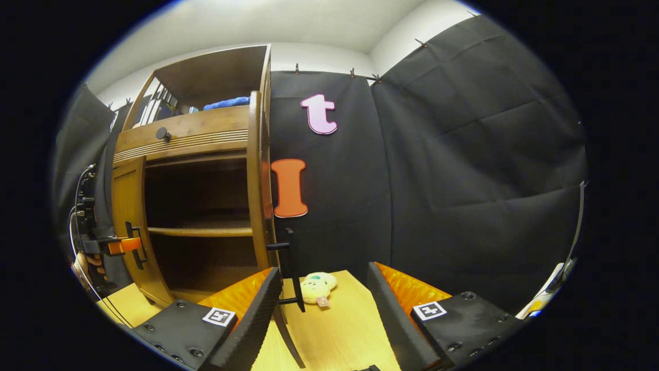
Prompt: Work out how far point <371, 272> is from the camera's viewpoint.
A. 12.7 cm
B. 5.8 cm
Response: A

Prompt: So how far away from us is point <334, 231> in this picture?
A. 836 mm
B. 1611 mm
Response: A

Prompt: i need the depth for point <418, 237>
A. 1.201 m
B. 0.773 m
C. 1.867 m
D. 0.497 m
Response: B

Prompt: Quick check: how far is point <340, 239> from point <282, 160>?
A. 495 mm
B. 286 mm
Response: A

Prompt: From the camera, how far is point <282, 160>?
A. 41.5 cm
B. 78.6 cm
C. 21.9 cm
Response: B

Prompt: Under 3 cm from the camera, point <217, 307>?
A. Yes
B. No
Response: B

